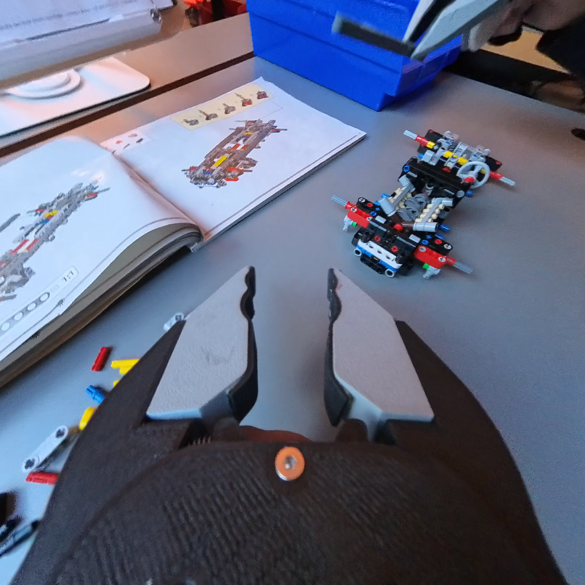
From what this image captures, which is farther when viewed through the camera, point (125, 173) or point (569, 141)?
point (569, 141)

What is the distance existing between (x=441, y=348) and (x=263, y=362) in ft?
0.427

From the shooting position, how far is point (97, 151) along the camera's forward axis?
241 millimetres

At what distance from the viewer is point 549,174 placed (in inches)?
11.95

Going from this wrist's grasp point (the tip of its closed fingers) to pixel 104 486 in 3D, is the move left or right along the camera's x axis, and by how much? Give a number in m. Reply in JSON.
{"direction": "left", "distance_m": 0.038}

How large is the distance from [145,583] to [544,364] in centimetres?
25.1

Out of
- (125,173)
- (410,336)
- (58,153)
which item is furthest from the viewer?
(58,153)

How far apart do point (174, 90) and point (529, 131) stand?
0.514 m

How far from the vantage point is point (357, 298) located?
105mm

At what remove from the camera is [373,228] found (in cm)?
19.6

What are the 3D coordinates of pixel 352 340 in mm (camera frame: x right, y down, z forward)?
(21, 16, 84)

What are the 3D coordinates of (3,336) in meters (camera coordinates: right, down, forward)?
(-0.170, 0.026, 0.144)

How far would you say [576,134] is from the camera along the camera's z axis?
0.358 m

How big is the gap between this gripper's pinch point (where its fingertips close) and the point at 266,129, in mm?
249

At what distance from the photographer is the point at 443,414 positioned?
0.063m

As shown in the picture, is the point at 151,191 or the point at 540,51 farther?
the point at 540,51

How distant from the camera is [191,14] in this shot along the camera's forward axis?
7.411 feet

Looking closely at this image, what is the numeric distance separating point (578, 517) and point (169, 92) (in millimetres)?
567

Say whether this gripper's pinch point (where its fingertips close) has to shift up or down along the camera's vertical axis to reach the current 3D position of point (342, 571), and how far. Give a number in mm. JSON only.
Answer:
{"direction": "down", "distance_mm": 58}

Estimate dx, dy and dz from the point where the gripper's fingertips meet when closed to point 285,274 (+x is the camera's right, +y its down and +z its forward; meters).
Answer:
(-0.005, 0.000, 0.054)

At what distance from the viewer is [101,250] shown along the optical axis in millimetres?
166

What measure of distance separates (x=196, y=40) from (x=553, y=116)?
619 mm

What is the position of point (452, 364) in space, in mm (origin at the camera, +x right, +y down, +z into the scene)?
(114, 51, 175)

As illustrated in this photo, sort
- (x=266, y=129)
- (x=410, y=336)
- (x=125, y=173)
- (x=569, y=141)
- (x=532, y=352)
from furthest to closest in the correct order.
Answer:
1. (x=569, y=141)
2. (x=266, y=129)
3. (x=125, y=173)
4. (x=532, y=352)
5. (x=410, y=336)

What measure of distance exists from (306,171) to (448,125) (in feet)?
0.804

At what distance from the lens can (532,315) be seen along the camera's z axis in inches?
7.85

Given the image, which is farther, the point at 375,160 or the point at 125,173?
the point at 375,160
